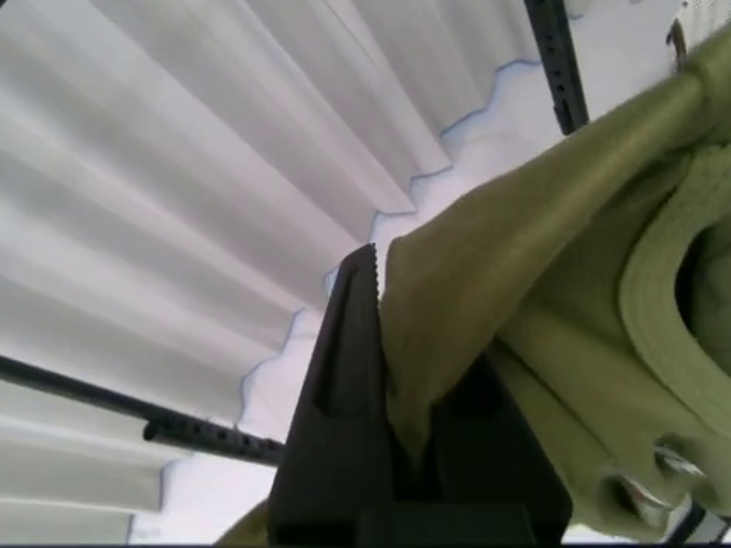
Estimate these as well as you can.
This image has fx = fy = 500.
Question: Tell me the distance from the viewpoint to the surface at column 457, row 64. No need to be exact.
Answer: 1.4 m.

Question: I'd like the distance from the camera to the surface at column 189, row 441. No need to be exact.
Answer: 0.6 m.

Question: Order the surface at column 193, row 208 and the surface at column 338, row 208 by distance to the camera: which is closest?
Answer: The surface at column 193, row 208.

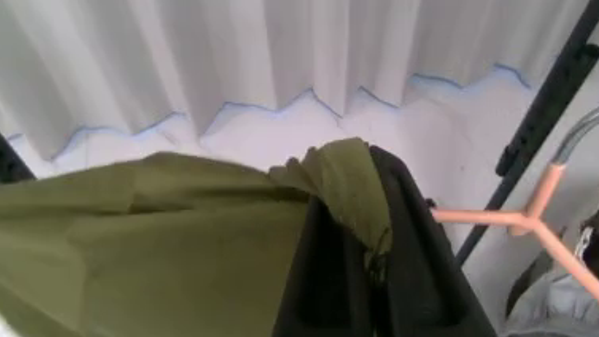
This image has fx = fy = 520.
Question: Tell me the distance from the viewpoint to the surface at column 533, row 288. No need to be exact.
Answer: 0.8 m.

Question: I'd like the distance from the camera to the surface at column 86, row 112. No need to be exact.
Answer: 1.4 m.

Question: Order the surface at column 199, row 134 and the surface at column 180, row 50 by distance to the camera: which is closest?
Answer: The surface at column 180, row 50.

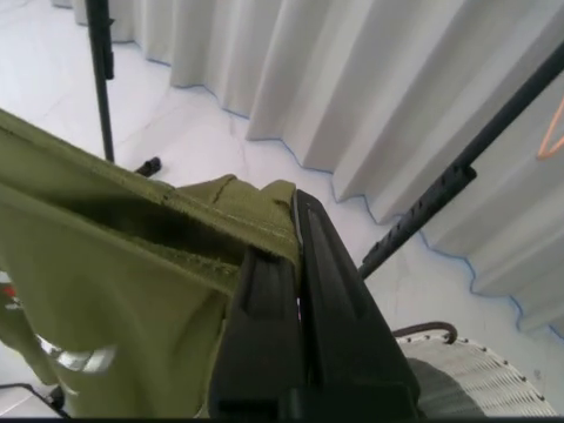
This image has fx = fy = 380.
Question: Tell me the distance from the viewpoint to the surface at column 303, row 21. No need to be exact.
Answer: 1.2 m.

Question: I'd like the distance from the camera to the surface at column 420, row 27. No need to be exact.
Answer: 1.0 m.

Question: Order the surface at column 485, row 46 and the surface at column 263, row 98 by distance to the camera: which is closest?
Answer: The surface at column 485, row 46.

